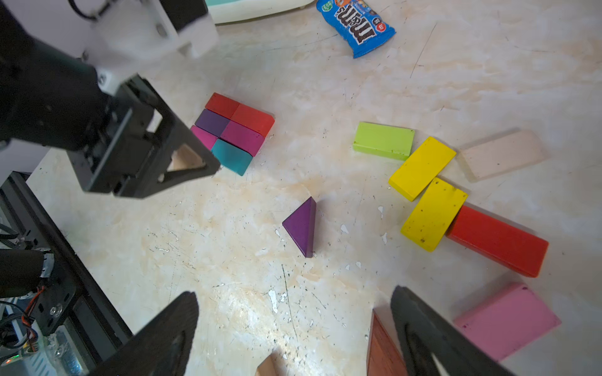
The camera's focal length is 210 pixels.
Q: left or right for the green block at (383,140)
A: Right for the green block at (383,140).
Q: Exercise: find the lateral displacement from the fingertips to the purple triangle at (301,228).
A: From here, 0.007 m to the right.
Q: how much further does the gripper need to advance to be level with the purple triangle at (301,228)
A: Roughly 0.111 m.
Q: Along the approach direction, how far must the gripper still advance to reach the green block at (383,140)?
A: Roughly 0.167 m ahead of the tips.
